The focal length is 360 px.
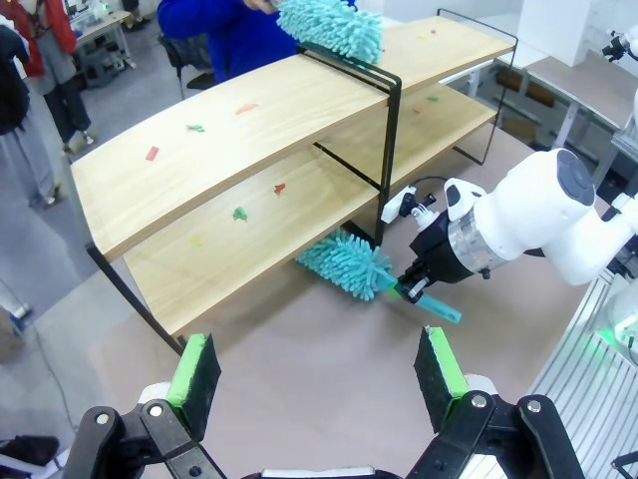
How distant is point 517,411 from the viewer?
8.7 centimetres

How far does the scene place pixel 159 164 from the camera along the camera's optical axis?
0.379m

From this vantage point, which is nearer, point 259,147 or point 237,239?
point 259,147

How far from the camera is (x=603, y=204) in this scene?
77.2 centimetres

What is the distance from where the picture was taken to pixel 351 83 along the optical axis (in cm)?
46.3

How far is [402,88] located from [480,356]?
1.494 ft

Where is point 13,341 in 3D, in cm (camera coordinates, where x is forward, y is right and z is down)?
(136.9, -161.7, 51.3)

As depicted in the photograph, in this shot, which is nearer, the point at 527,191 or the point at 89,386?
the point at 527,191

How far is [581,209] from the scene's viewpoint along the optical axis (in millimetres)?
298

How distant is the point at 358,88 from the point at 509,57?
1.549 meters

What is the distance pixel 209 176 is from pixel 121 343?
1.454ft

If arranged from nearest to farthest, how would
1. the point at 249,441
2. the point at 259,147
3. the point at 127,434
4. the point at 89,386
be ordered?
the point at 127,434
the point at 259,147
the point at 249,441
the point at 89,386

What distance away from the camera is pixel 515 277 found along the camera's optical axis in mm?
657

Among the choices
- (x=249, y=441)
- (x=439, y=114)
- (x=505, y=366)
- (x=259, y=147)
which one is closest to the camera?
(x=259, y=147)

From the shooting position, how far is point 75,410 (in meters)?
1.226

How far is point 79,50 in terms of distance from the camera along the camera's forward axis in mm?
2634

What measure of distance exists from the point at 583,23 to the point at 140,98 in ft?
10.928

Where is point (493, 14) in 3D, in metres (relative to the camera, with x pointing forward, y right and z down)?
(2.041, 1.279, -1.681)

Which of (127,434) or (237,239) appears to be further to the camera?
(237,239)

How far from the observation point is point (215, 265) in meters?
0.513

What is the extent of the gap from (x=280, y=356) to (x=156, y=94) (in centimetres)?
295.2

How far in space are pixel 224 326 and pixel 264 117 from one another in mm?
378

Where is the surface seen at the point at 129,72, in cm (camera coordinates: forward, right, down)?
(314.8, -200.1, -181.8)
